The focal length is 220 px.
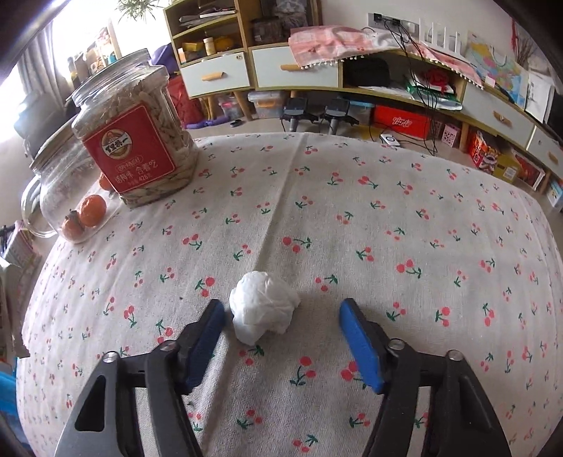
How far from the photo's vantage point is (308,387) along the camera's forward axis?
96 mm

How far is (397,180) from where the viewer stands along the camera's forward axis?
16.9 centimetres

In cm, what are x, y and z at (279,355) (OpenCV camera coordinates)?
(-0.2, 5.8, 10.6)

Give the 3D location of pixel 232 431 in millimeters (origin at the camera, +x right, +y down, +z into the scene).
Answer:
(-27, 97, 82)

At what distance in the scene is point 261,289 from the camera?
0.338 feet

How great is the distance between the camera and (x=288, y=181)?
17.4 cm

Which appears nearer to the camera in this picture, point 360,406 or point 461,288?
point 360,406

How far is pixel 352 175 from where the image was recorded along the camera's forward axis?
0.575ft

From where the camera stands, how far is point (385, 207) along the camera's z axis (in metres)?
0.15

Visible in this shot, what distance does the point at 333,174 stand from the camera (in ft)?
0.58

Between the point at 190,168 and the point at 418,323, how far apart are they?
23.3cm

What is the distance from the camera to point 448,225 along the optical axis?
138 millimetres

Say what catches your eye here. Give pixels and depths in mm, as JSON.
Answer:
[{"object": "red label", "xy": [137, 143], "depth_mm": 137}, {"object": "crumpled white tissue ball", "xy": [261, 309], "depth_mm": 99}]

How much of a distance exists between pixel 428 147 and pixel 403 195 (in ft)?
2.89

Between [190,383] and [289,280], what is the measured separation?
83mm

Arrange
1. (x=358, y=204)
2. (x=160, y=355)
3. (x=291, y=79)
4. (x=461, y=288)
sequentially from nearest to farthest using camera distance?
1. (x=160, y=355)
2. (x=461, y=288)
3. (x=358, y=204)
4. (x=291, y=79)

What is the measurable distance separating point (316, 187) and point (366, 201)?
4.1 cm

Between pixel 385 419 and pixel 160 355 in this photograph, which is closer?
pixel 385 419
